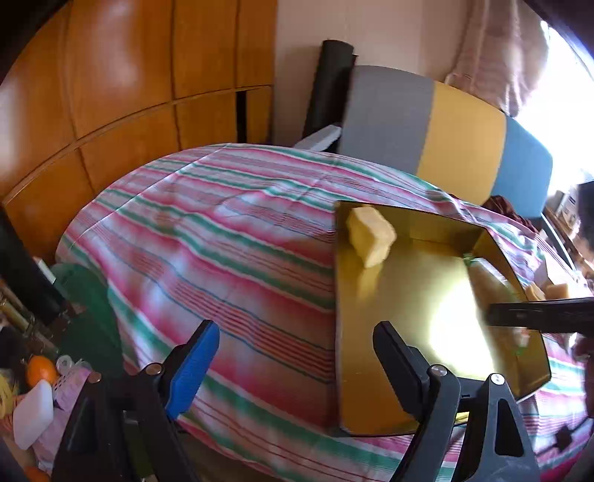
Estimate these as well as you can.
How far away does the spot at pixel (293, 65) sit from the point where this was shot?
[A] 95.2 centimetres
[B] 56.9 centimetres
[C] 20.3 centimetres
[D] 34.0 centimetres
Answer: [A]
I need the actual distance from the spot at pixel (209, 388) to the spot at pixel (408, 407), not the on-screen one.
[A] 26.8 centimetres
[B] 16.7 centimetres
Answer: [B]
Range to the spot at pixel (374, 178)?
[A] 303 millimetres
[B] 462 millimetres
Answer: [B]
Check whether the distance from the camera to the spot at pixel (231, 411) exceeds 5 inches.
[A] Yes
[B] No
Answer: [A]
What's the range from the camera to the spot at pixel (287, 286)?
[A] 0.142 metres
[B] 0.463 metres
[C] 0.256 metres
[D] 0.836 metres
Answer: [C]
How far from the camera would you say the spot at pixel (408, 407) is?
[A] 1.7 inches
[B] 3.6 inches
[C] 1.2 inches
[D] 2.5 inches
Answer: [D]
